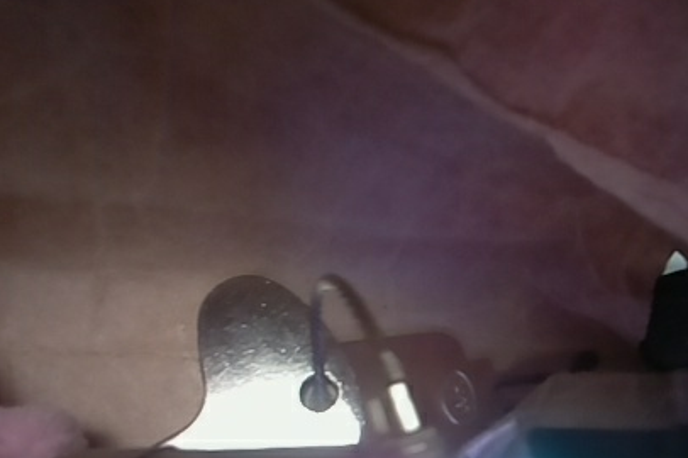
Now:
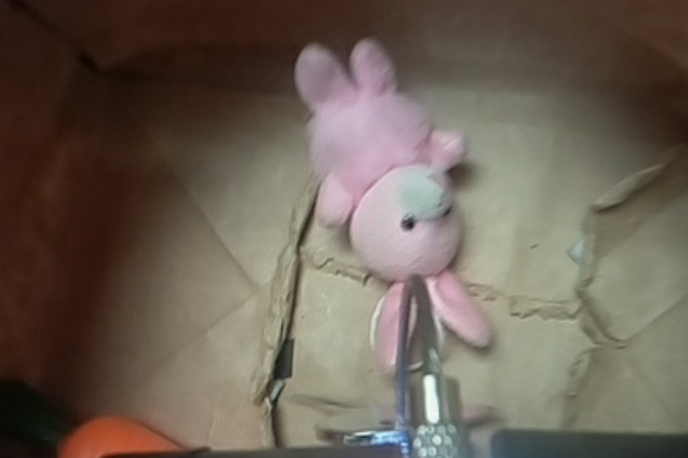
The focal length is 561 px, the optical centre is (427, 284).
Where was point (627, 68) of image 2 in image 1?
[450, 214]
